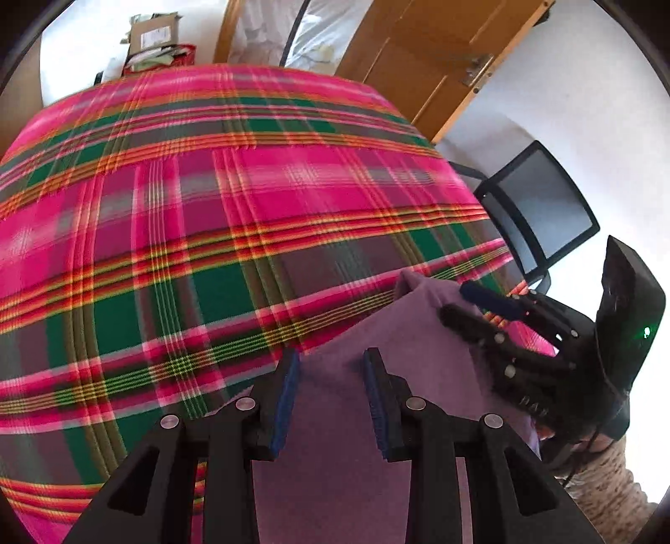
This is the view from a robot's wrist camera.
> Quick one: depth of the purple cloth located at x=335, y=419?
It's 13.1 cm away.
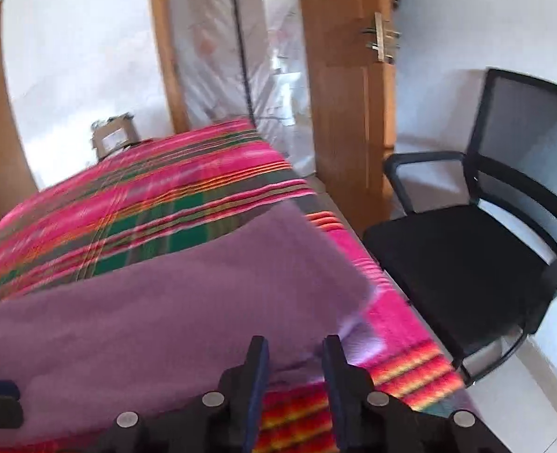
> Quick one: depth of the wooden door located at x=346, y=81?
It's 109.1 cm away.
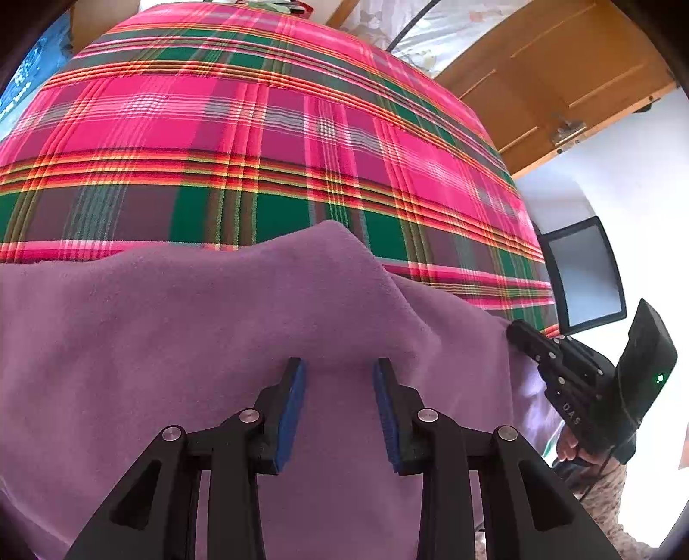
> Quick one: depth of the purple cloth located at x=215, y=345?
It's 10.3 cm away.
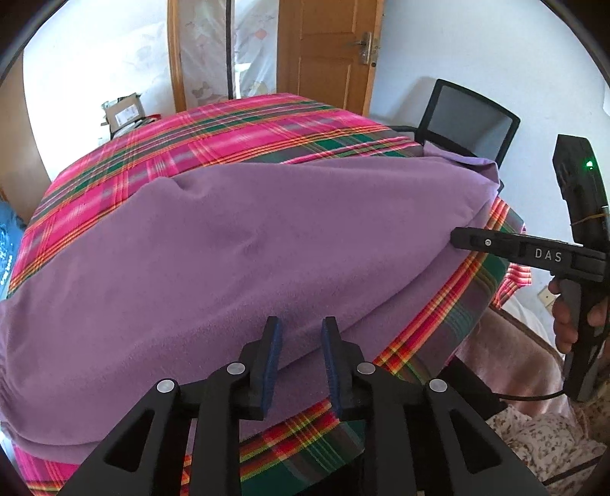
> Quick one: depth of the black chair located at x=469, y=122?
It's 70.3 cm away.
